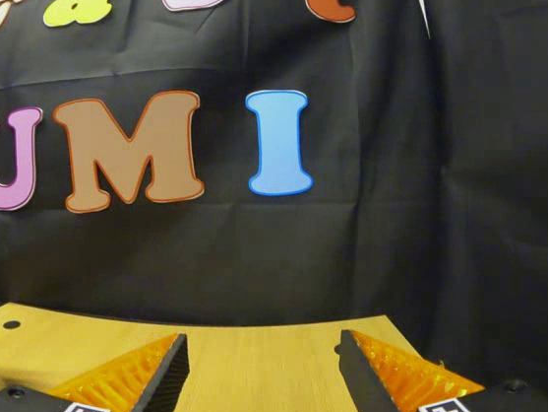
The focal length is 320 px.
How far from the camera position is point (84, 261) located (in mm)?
706

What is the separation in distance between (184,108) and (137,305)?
0.558 metres

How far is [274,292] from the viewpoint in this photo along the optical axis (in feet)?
2.499

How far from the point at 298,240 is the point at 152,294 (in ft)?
1.280

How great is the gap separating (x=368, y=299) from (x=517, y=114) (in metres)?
0.654

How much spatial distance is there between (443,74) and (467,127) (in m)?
0.204

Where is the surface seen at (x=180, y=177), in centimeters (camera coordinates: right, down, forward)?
(-21.2, -7.5, 71.8)

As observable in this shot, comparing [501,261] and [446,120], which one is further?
[446,120]

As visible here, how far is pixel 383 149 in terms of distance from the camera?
2.549 feet

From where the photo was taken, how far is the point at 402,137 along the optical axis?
0.779 metres

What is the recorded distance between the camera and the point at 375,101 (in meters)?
0.759

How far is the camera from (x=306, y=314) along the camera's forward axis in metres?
0.776

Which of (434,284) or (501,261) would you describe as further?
(434,284)

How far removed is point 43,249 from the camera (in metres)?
0.683

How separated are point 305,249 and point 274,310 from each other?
0.190m

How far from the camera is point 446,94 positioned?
30.73 inches

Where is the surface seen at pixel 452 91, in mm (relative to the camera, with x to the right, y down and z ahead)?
(500, -367, 761)

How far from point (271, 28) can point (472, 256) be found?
0.838m

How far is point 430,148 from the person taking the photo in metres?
0.793

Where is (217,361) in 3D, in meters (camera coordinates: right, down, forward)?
(-0.107, 0.347, 0.569)
